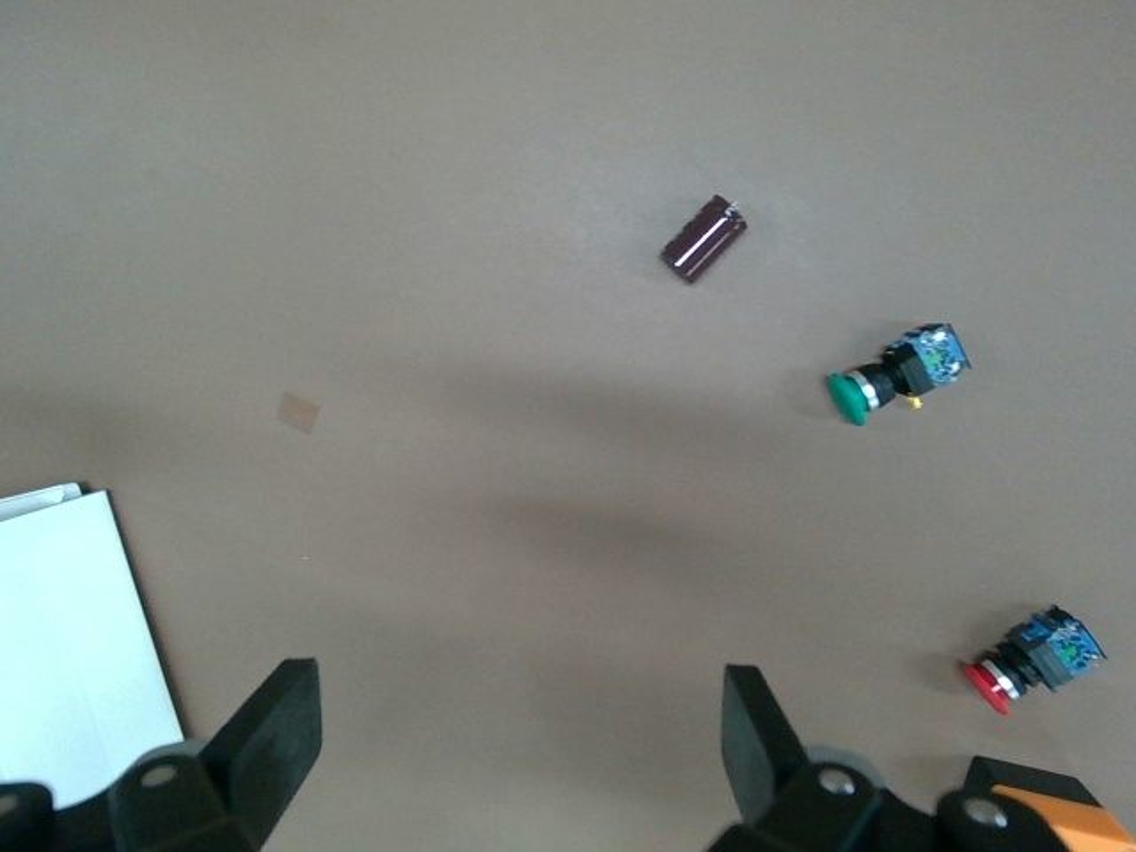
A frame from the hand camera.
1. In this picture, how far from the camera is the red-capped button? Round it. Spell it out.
Forty-five centimetres.
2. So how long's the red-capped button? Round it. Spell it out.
Eight centimetres.
